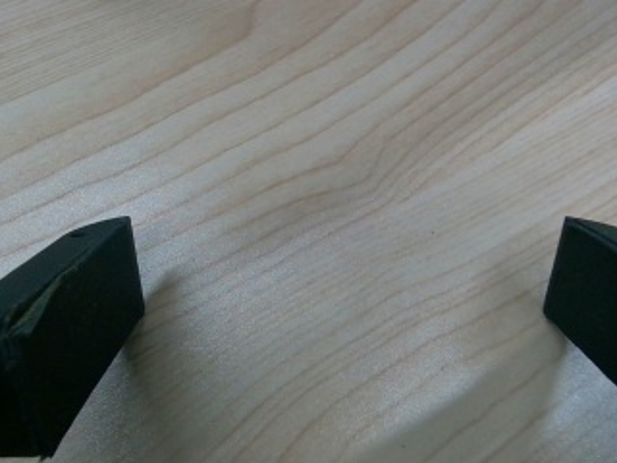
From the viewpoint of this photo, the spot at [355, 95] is 0.161 m away.
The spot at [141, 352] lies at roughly 0.111 m from the camera.
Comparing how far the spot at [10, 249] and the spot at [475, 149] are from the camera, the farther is the spot at [475, 149].
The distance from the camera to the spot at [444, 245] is 0.135 m.
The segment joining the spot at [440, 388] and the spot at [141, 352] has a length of 0.083 m.
